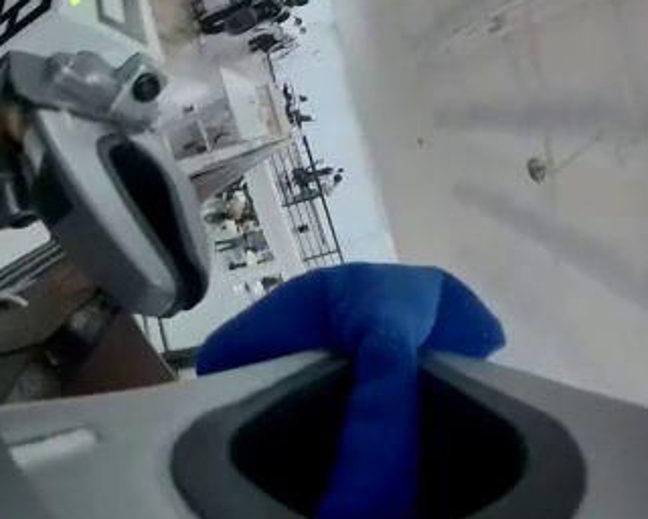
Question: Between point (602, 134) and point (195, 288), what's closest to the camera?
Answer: point (195, 288)

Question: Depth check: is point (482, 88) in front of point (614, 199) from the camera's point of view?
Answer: no

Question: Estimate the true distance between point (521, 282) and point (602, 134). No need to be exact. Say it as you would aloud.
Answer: eight feet

